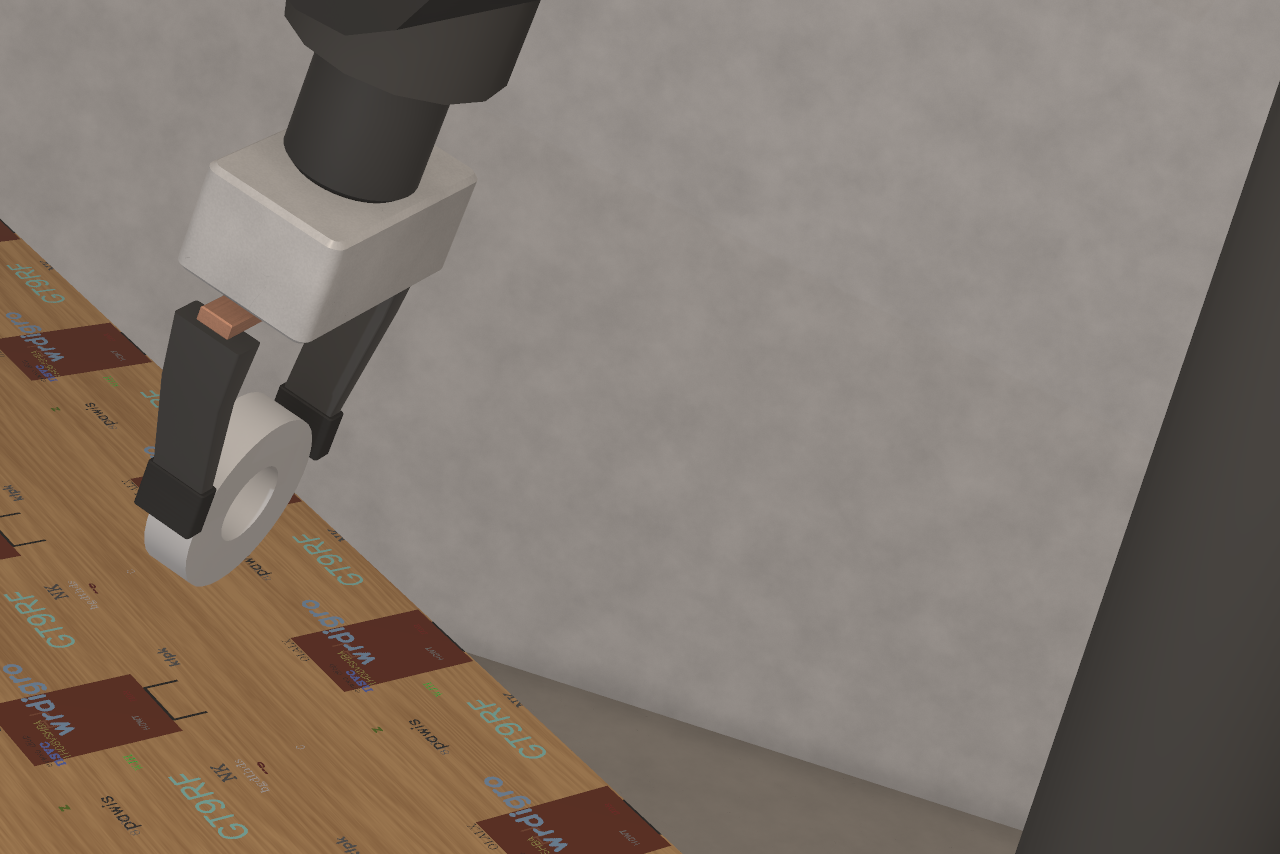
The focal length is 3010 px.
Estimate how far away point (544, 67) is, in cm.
293.7
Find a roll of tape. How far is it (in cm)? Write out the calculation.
Location: (242, 492)
Edge pixels: (172, 570), (292, 413)
Apparent size = sqrt((292 - 172)**2 + (570 - 413)**2) = 198 px
Physical size ~ 7.0 cm
Distance = focal length * physical size / apparent size = 3010 * 7.0 / 198 = 106.4 cm
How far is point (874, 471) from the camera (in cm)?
301.0
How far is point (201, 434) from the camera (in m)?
1.02
